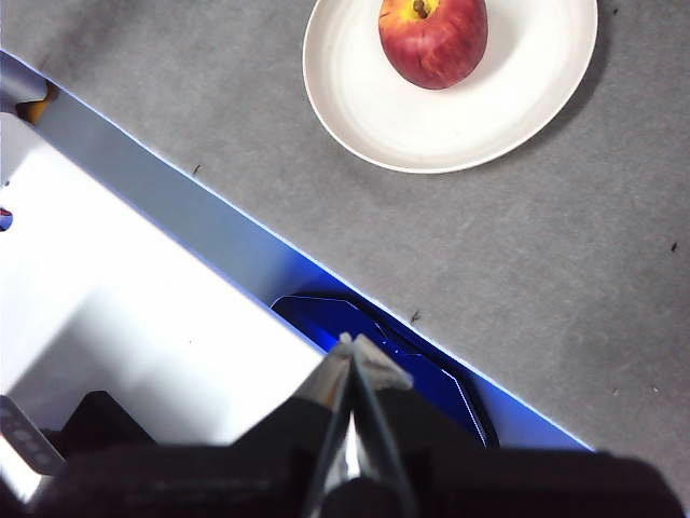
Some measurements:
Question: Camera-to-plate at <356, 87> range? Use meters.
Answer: 0.373 m

